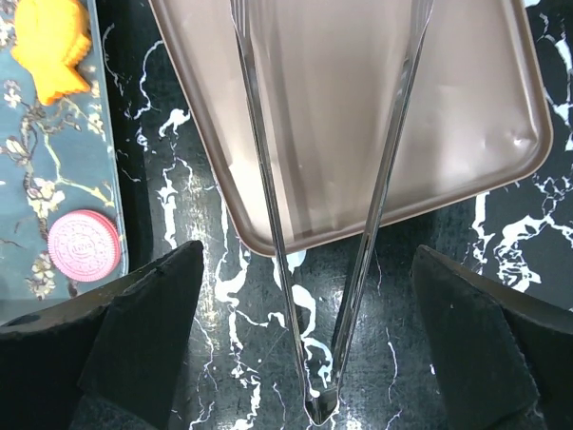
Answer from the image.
[request] How far to go forward till I'm level with the tray @ [478, 134], in cm?
[reply] 8.6 centimeters
[request] The tray @ [478, 134], left of the hand or right of it?
[reply] Right
[request] How far would the fingers have to move in a straight line to touch the orange cookie @ [51, 20], in cm?
[reply] 18.4 centimeters
